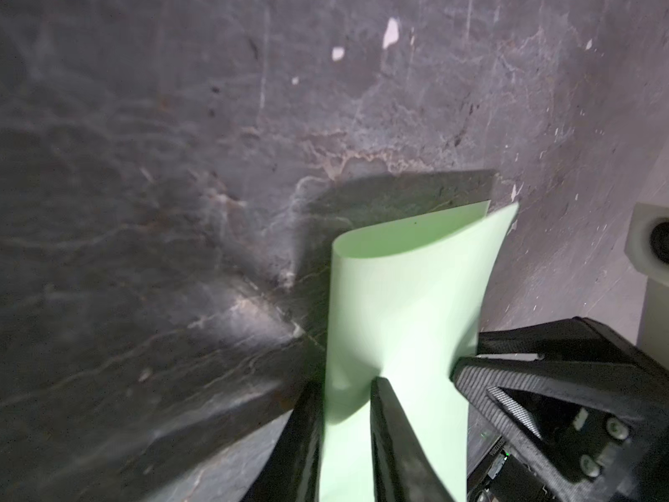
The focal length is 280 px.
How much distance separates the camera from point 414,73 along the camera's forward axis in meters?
0.073

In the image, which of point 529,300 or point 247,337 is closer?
point 247,337

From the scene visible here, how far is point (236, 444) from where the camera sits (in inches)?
3.48

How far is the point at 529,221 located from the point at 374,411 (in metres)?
0.150

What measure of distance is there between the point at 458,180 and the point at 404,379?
75 mm

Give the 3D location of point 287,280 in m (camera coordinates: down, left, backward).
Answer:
(0.007, 0.012, -0.076)

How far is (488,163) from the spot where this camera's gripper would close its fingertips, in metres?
0.103

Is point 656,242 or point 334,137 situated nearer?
point 334,137

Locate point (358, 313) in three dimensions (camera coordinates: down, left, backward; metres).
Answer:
(0.017, -0.007, -0.085)

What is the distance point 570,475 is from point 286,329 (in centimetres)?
14.7

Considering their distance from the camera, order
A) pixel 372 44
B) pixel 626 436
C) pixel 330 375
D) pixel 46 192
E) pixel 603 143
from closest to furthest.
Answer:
pixel 46 192
pixel 372 44
pixel 330 375
pixel 626 436
pixel 603 143

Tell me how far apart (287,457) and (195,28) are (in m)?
0.084

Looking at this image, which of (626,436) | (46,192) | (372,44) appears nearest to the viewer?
(46,192)

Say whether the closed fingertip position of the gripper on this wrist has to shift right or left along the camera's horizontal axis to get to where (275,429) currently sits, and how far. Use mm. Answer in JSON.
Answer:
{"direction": "left", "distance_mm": 23}

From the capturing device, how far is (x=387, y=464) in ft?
0.233

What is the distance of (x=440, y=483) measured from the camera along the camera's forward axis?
61 mm

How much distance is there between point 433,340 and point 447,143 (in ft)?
0.235

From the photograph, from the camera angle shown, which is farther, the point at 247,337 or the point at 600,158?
the point at 600,158

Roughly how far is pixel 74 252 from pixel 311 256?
0.047m

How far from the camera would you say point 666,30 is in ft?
0.655

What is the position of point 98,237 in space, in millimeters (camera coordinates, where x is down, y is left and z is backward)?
(-2, 39, -49)

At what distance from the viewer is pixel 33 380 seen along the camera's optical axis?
52mm

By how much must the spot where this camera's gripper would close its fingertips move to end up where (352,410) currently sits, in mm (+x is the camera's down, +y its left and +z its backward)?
(4, -3, -3)

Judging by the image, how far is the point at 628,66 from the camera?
17.6cm

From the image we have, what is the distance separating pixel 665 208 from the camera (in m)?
0.118

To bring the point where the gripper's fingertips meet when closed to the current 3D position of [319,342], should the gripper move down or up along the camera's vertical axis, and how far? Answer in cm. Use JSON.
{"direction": "up", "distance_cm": 1.9}

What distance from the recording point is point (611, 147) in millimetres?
224
